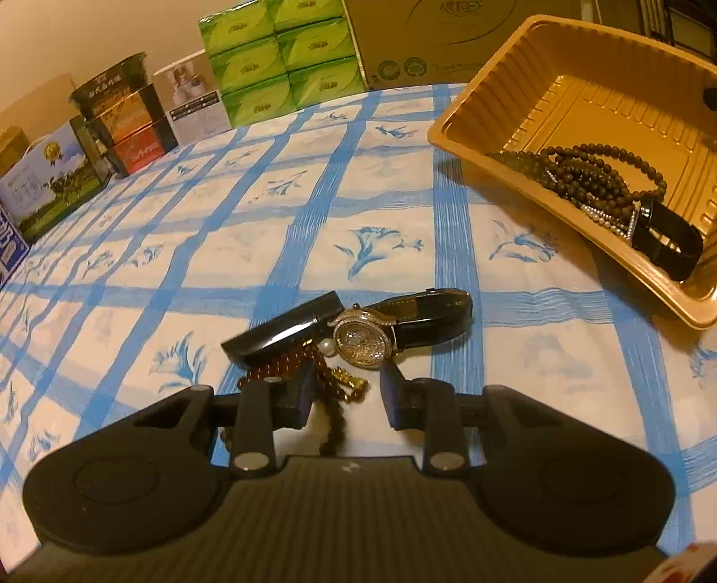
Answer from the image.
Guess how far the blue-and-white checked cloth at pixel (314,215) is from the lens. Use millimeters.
around 281mm
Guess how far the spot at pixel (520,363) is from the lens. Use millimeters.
around 150mm
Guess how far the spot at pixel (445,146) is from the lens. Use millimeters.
around 252mm
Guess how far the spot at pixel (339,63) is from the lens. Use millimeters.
around 510mm
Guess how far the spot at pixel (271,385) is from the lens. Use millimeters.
around 97mm
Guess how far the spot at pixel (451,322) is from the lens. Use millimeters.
around 159mm
